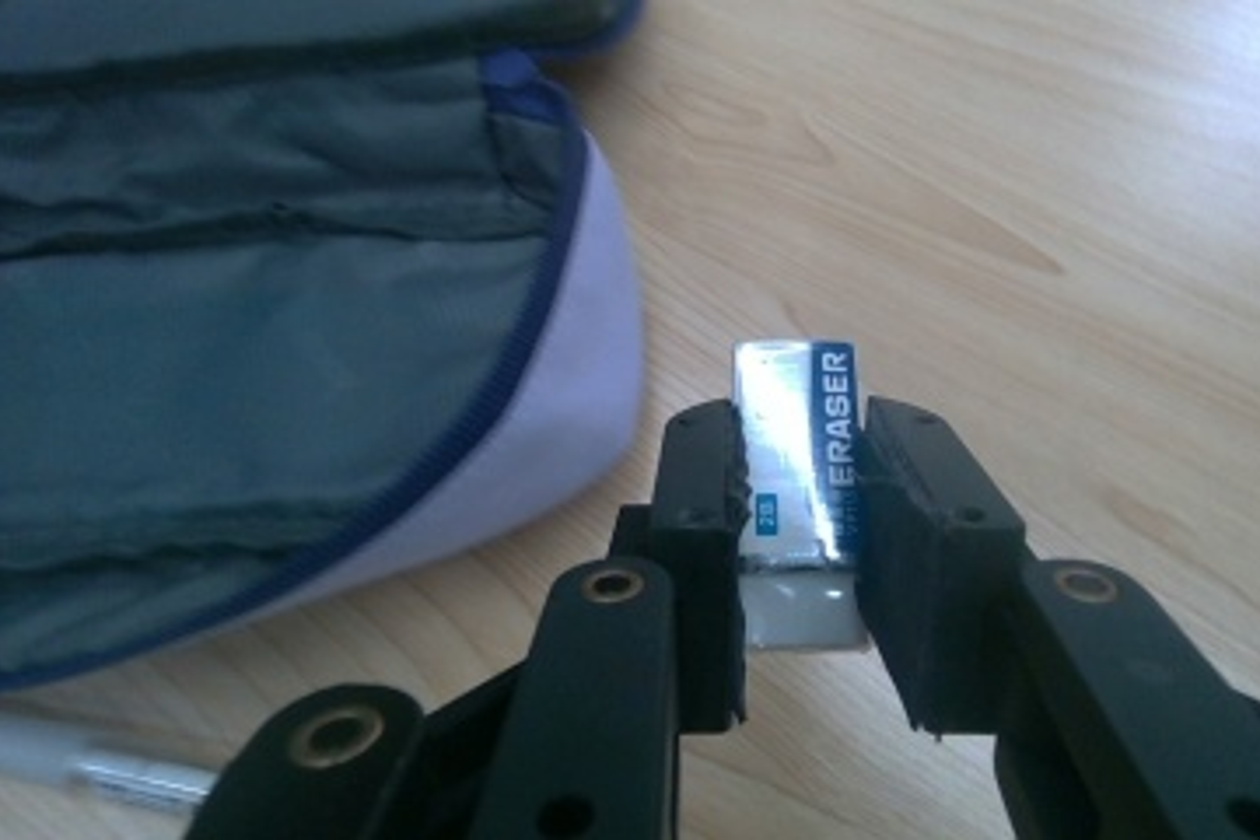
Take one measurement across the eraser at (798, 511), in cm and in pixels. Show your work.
Real size: about 3.7 cm
Endpoints: (790, 342), (806, 650)
Size in the image = sqrt((806 - 790)^2 + (650 - 342)^2) = 308 px
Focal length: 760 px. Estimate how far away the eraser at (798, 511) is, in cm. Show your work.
Distance = focal length * real size / size in the image = 760 * 3.7 / 308 = 9.1 cm
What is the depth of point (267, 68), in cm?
19.5
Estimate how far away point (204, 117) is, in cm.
20.2
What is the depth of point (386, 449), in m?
0.176
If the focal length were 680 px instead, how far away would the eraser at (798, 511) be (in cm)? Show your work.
Distance = focal length * real size / size in the image = 680 * 3.7 / 308 = 8.2 cm
